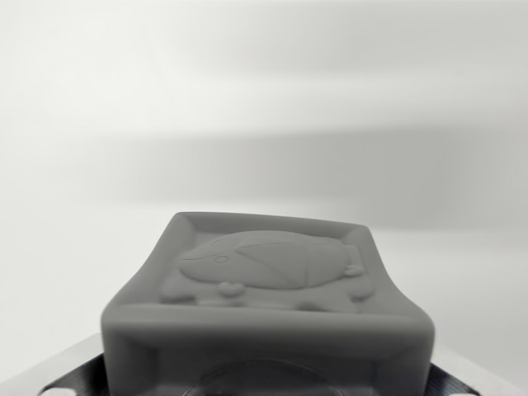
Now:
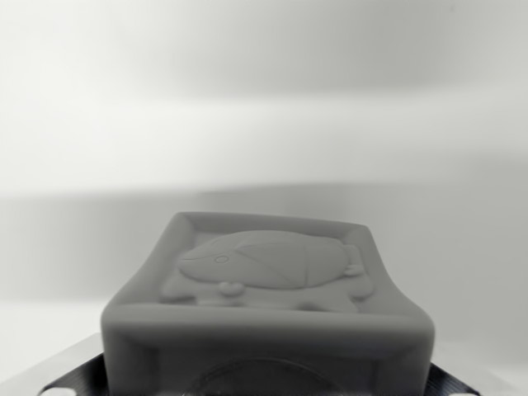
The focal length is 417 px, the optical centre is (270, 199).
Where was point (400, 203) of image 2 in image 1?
[307, 170]
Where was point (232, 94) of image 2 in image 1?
[216, 108]
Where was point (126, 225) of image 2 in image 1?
[156, 178]
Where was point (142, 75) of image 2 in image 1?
[169, 96]
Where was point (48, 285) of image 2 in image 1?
[110, 212]
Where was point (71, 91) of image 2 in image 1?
[130, 104]
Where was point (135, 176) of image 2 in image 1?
[162, 151]
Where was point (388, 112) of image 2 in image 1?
[299, 120]
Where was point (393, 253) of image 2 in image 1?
[304, 198]
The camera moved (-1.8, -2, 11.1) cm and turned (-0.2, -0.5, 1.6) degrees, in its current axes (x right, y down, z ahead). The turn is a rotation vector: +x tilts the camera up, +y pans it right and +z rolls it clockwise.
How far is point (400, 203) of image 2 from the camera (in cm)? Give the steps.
Match in image 1: (307, 170)
Lens distortion: small
Without the rotation = (307, 170) rotated by (0.2, 0.5, -1.6) degrees = (310, 167)
Parallax in x = 310 - 400 = -90 px
Pixels from centre = 310 - 270 = 40 px
Depth = (focal length × move right - pixels from centre × move ahead) / parallax = (417 × (-1.8) - 40 × 11.1) / (-90) = (-750.6 - 444) / (-90) = -1194.6 / (-90) = 13.3 cm
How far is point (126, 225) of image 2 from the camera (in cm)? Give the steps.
Match in image 1: (156, 178)
Lens distortion: small
Without the rotation = (156, 178) rotated by (0.2, 0.5, -1.6) degrees = (159, 180)
Parallax in y = 180 - 225 = -45 px
Pixels from centre = 180 - 199 = -19 px
Depth = (focal length × move down - pixels from centre × move ahead) / parallax = (417 × (-2) - (-19) × 11.1) / (-45) = (-834 - (-210.9)) / (-45) = -623.1 / (-45) = 13.8 cm
